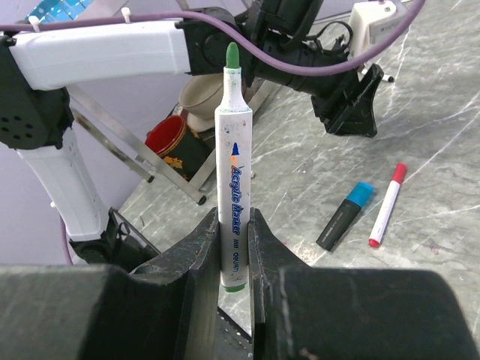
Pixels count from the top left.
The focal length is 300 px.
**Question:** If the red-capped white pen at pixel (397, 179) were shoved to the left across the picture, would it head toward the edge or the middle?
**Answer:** the middle

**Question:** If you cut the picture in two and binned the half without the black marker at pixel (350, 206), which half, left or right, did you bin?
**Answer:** left

